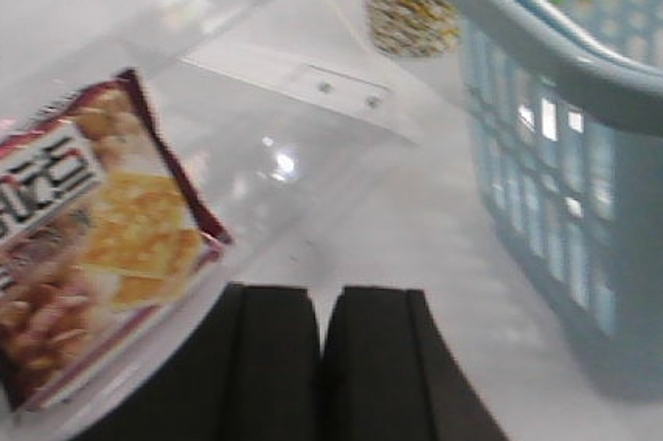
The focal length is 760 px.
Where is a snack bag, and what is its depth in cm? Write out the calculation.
Pixel: (61, 241)
Edges: (4, 142), (137, 331)
Apparent size = √((137 − 4)² + (331 − 142)²) = 231 px
True size ≈ 12.1 cm
Distance = focal length × true size / apparent size = 760 × 12.1 / 231 = 39.8 cm
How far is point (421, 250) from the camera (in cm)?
45.5
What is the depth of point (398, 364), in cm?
9.4
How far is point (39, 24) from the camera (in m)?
0.780
